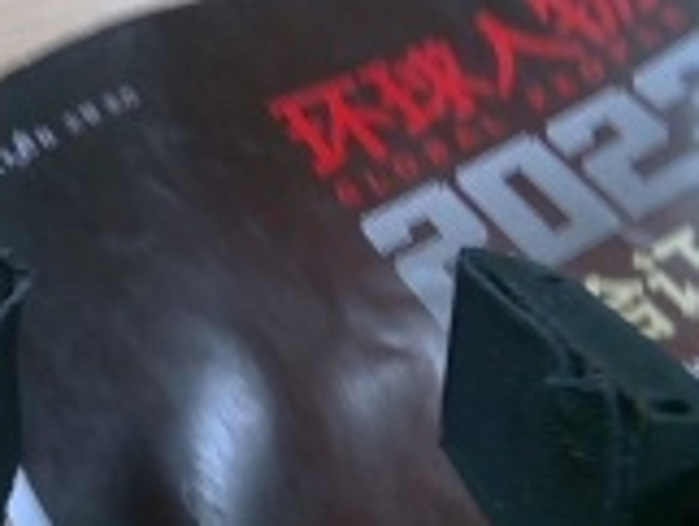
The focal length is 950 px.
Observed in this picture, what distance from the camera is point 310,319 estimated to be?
0.150m

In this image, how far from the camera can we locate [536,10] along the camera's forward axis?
0.193 metres

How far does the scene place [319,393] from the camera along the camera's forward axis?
0.143 metres

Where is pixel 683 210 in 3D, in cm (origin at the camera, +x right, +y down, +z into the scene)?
(5.3, -0.8, 17.1)

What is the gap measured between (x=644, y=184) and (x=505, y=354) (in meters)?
0.087

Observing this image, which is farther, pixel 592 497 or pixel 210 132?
pixel 210 132

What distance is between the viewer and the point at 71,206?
6.12 inches

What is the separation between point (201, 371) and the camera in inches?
5.60

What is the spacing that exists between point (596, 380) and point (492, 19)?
123 millimetres

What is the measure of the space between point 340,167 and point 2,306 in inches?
3.35

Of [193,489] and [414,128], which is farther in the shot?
[414,128]

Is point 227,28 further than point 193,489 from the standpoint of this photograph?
Yes

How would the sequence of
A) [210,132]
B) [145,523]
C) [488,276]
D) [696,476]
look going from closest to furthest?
[696,476], [488,276], [145,523], [210,132]

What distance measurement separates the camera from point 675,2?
197mm

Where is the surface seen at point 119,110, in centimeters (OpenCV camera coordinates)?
(-4.2, -2.8, 16.7)

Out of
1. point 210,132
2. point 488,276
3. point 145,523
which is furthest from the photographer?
point 210,132

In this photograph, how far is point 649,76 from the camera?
0.611ft

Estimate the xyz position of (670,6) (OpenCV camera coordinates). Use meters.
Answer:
(0.059, -0.049, 0.197)

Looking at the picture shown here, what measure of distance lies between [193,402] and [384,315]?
1.30 inches

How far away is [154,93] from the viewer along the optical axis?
17.0 centimetres

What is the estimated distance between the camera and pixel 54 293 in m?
0.146

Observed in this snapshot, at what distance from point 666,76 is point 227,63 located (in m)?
0.079

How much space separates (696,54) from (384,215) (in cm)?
7.0
